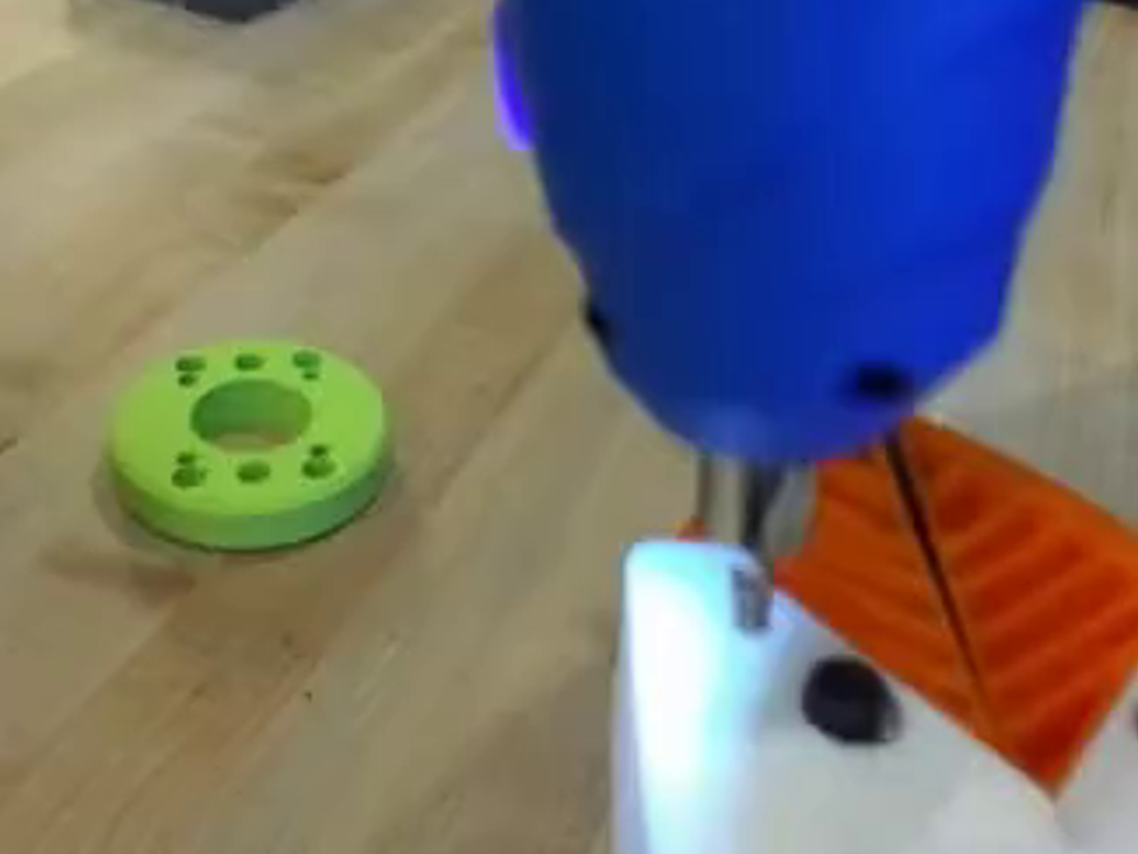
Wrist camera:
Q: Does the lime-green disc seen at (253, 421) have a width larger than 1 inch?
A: Yes.
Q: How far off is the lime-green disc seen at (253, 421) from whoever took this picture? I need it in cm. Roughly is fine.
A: Maybe 43 centimeters.
